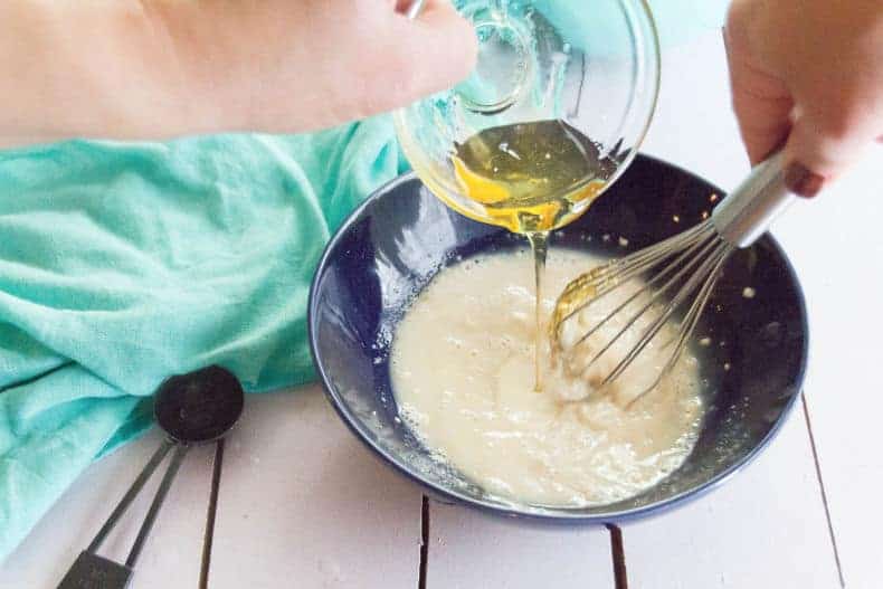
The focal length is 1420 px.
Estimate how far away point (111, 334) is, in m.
0.597
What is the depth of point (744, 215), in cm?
55.3
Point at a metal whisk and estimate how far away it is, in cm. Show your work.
Position in the image: (660, 288)
Opposite edges: (568, 369), (782, 179)
Size in the image = √((782 - 568)² + (369 - 179)²) = 286 px
Physical size ≈ 12.4 cm
Distance = focal length × physical size / size in the image = 1420 × 12.4 / 286 = 61.6 cm
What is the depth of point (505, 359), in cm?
62.0
